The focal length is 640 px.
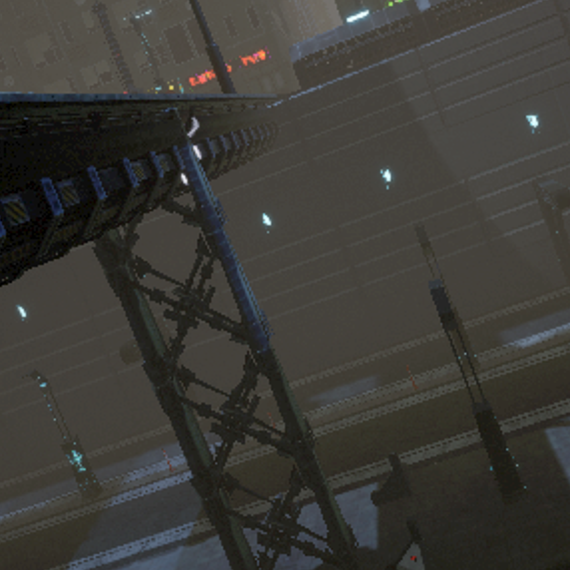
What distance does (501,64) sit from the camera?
24774 millimetres

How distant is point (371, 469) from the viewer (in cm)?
2097

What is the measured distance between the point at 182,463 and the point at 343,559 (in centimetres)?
1183

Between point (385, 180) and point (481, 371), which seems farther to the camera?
point (385, 180)

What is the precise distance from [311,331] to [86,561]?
1183 cm

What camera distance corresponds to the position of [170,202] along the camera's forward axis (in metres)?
14.9

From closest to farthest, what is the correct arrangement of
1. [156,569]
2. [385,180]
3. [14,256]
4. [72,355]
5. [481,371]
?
[14,256] < [156,569] < [481,371] < [385,180] < [72,355]

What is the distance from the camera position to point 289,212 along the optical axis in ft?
92.4

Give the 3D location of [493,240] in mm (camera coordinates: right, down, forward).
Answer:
(9055, -2031, 26999)

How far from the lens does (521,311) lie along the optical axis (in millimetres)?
26822

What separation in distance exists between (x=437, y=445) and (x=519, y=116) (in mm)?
13849

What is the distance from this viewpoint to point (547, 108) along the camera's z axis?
991 inches

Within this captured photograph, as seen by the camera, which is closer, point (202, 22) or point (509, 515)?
point (509, 515)

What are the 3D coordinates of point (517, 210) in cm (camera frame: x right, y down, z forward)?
(1000, -326, 2645)

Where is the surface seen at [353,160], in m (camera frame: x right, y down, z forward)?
(3.02, -5.46, 26.87)

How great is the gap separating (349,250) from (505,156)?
309 inches

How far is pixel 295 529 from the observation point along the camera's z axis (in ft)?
55.4

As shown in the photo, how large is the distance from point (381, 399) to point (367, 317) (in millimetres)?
5014

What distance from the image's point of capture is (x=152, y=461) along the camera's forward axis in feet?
94.1

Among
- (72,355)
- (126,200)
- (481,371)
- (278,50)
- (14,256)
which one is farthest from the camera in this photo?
(278,50)

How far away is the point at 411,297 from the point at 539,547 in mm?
14335

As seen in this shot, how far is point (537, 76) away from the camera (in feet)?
80.9

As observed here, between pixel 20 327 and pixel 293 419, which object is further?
pixel 20 327
